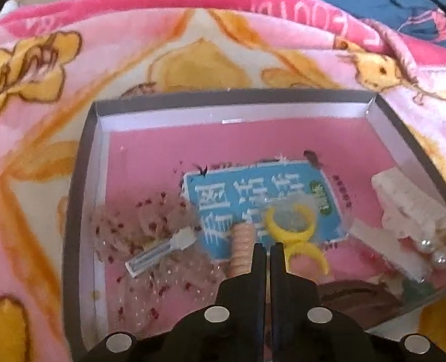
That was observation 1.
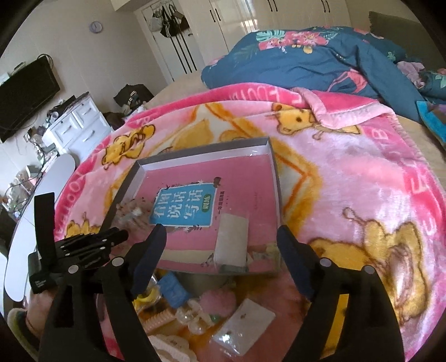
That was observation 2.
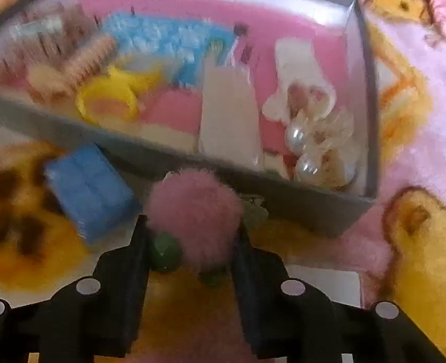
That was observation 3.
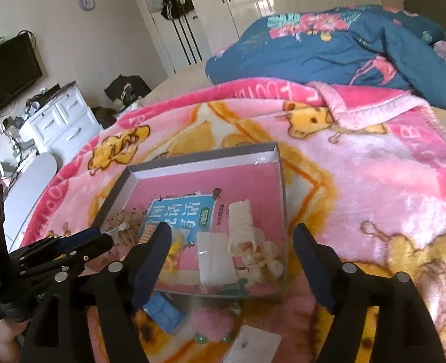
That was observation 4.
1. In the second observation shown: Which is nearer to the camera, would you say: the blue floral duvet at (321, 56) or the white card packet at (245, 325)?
white card packet
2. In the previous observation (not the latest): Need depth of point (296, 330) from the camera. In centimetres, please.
6.9
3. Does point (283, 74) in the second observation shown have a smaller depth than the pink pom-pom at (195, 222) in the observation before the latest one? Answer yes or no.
No
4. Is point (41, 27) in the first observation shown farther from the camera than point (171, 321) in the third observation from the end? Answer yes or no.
Yes
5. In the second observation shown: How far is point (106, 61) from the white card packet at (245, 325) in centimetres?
269.2
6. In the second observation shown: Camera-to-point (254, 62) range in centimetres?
41.1
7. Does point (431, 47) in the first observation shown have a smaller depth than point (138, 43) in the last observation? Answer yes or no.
Yes
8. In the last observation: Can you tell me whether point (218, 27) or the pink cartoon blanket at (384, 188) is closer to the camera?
pink cartoon blanket at (384, 188)
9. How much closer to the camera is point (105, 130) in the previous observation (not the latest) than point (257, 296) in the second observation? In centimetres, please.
2.3
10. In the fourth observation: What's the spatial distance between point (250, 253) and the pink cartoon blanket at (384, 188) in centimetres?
19.7
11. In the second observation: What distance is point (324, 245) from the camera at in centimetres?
17.6
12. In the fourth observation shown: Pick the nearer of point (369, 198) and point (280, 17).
point (369, 198)
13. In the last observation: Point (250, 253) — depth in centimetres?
20.1
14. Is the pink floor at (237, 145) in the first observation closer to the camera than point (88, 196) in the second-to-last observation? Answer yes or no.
No
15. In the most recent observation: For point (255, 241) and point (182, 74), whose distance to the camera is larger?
point (182, 74)
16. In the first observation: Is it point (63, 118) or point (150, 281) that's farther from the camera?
point (63, 118)
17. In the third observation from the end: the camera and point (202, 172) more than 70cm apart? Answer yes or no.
No
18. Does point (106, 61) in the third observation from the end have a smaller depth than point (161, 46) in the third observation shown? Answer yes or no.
No
